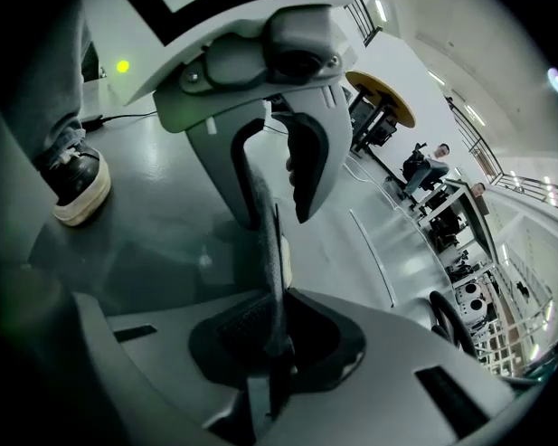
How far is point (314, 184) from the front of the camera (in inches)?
4.45

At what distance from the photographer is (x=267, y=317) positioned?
88 mm

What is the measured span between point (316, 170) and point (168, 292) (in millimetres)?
191

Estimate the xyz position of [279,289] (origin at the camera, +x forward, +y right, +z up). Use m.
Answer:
(0.102, 0.001, -0.053)

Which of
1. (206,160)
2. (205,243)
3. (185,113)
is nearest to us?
(185,113)

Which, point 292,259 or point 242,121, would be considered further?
point 292,259

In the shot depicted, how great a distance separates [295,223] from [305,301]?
0.180 metres

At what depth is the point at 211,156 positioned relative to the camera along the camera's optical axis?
79 mm

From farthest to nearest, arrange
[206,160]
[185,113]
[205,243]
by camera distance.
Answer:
[205,243] → [206,160] → [185,113]

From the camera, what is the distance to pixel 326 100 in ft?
0.225

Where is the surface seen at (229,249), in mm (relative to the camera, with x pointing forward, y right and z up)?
(177, -67, -35)

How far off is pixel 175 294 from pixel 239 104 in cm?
17.9

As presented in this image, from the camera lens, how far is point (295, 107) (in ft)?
0.228

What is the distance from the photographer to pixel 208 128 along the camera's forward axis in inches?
2.64

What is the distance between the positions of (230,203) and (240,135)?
5.2cm

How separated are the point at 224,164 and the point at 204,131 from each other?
2.5 cm

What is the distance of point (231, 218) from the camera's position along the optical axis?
0.672 ft

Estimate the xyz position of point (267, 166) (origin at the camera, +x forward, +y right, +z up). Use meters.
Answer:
(0.350, -0.032, 0.152)

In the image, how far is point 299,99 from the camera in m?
0.066

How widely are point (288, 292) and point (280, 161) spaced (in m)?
0.383

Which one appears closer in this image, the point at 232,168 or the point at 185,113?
the point at 185,113

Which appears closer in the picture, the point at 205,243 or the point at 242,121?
the point at 242,121

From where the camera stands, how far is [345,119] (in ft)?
0.256
